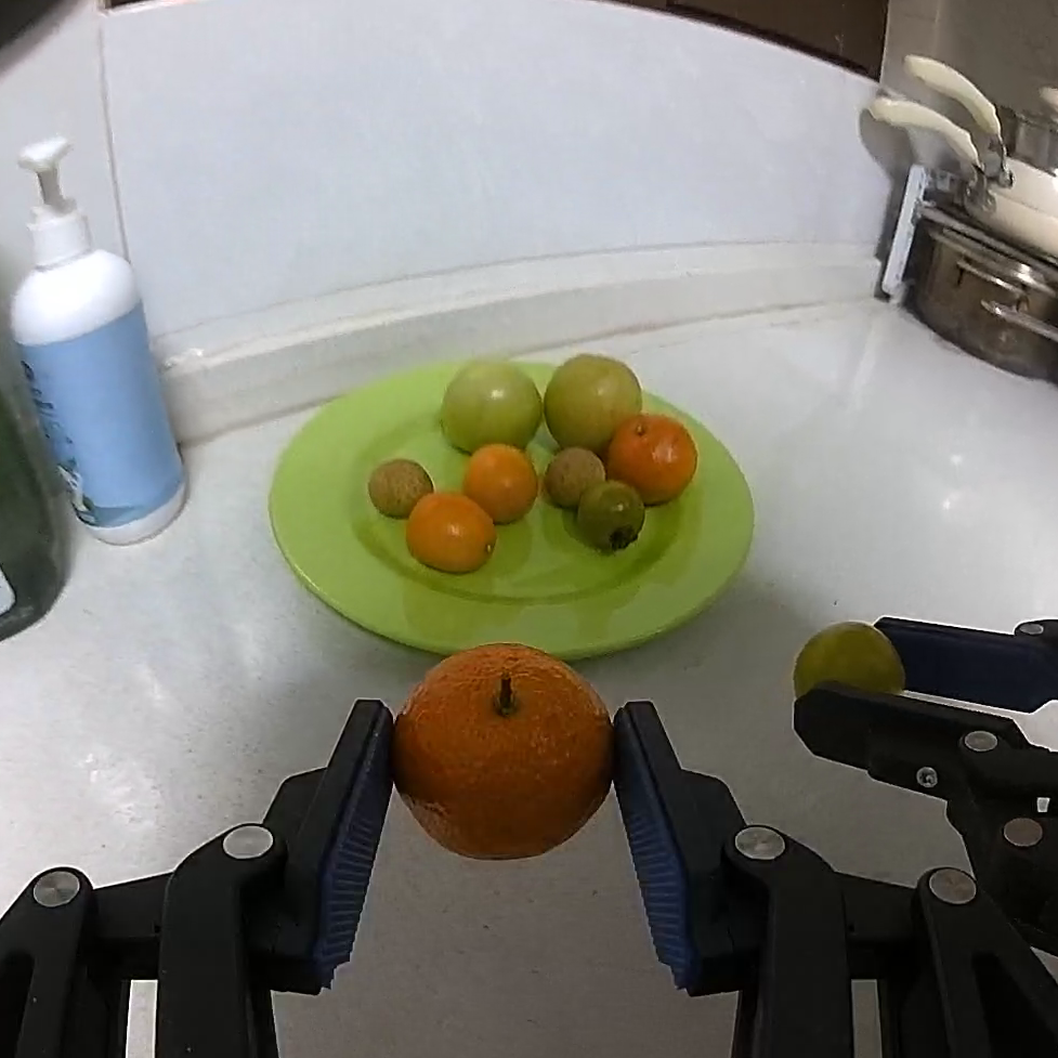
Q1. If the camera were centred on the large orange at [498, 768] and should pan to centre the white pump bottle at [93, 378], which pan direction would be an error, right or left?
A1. right

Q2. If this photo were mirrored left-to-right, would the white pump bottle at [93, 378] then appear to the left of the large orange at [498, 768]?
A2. no

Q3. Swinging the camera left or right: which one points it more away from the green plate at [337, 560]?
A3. right

